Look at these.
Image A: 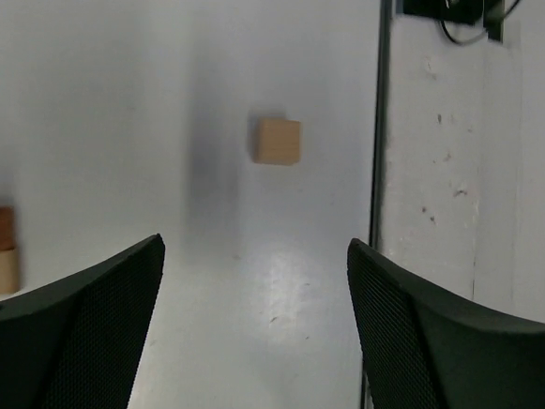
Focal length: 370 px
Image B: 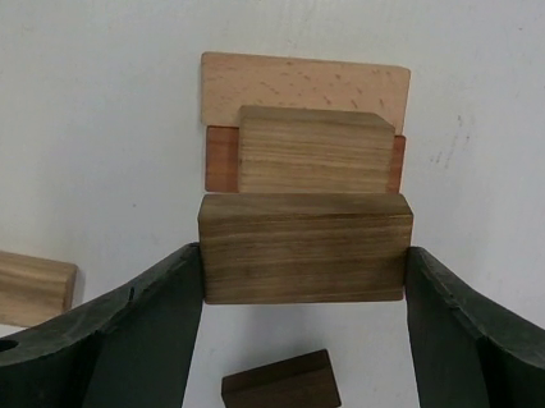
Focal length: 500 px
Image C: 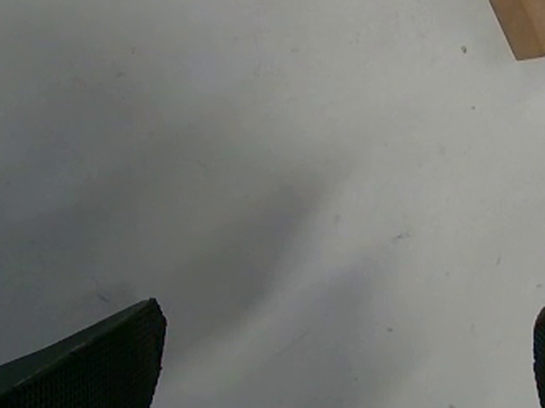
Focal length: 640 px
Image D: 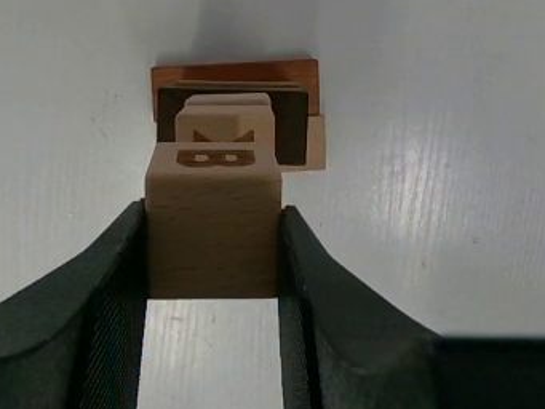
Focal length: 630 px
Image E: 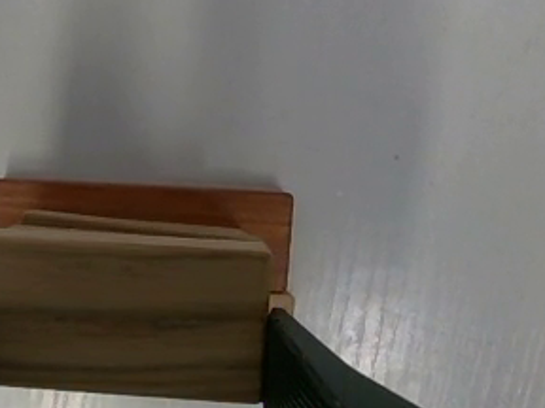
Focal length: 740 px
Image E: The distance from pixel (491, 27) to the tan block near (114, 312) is 161mm.
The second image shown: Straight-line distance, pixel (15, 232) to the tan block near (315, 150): 149mm.
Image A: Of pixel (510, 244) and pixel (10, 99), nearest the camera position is pixel (10, 99).
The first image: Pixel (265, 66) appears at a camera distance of 281mm.
